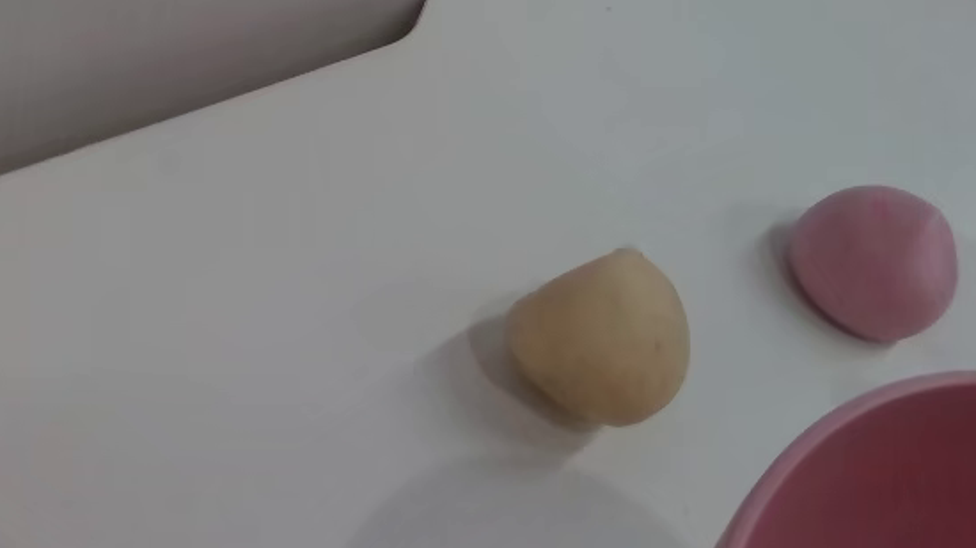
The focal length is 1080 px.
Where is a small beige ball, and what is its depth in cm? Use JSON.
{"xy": [600, 336], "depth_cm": 32.5}
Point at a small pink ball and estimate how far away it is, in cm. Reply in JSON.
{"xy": [873, 259], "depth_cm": 41.8}
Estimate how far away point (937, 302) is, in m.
0.421
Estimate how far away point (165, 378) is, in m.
0.317
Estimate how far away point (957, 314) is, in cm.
47.1
